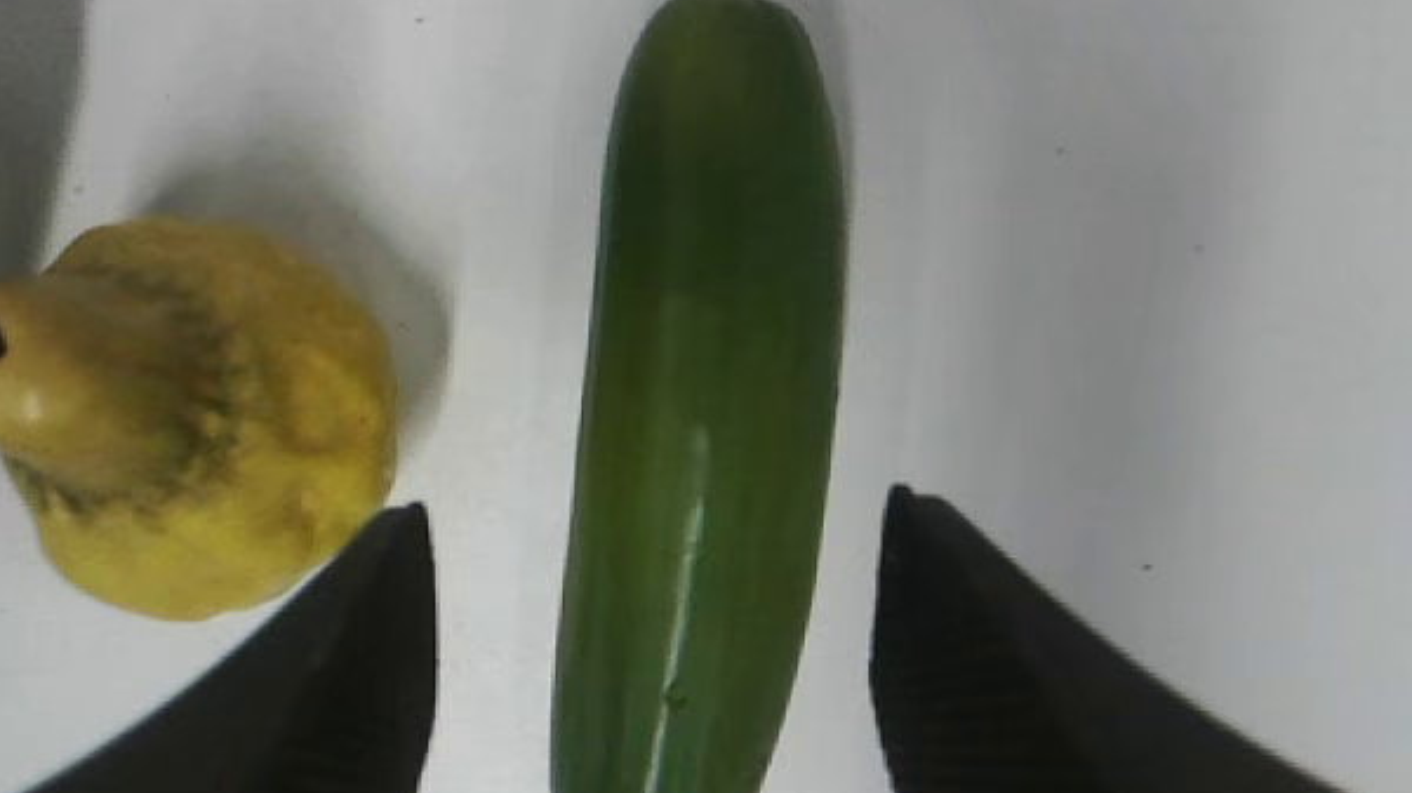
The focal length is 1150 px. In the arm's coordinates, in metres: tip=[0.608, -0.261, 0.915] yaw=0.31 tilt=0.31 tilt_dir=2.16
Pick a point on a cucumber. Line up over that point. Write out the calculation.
Cucumber: at (695, 450)
Going straight down, the gripper lands at: (682, 424)
Gap right in the picture ~ 0.002 m
Gap up in the picture ~ -0.005 m
Picture right, in the arm's axes = (cos(yaw), sin(yaw)) = (cos(0.31), sin(0.31)) = (0.952, 0.305)
Picture up, in the arm's axes = (-sin(yaw), cos(yaw)) = (-0.305, 0.952)
Move = gap right * picture right + gap up * picture up = 0.002 * (0.952, 0.305) + (-0.005) * (-0.305, 0.952) = (0.003, -0.004) m
Target = tip + move = (0.608, -0.261) + (0.003, -0.004) = (0.611, -0.265) m
Length of the move = sqrt(0.003**2 + (-0.004)**2) = 0.005 m
Lined up already (within 0.02 m)? 0.005 < 0.02, so yes
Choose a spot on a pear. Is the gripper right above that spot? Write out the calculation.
Pear: at (177, 412)
Going straight down, the gripper lands at: (682, 424)
Gap right in the picture ~ -0.076 m
Gap up in the picture ~ 0.006 m
Picture right, in the arm's axes = (cos(yaw), sin(yaw)) = (cos(0.31), sin(0.31)) = (0.952, 0.305)
Picture up, in the arm's axes = (-sin(yaw), cos(yaw)) = (-0.305, 0.952)
Move = gap right * picture right + gap up * picture up = -0.076 * (0.952, 0.305) + 0.006 * (-0.305, 0.952) = (-0.074, -0.017) m
Target = tip + move = (0.608, -0.261) + (-0.074, -0.017) = (0.534, -0.278) m
Length of the move = sqrt((-0.074)**2 + (-0.017)**2) = 0.076 m
Lined up (within 0.02 m)? 0.076 >= 0.02, so no
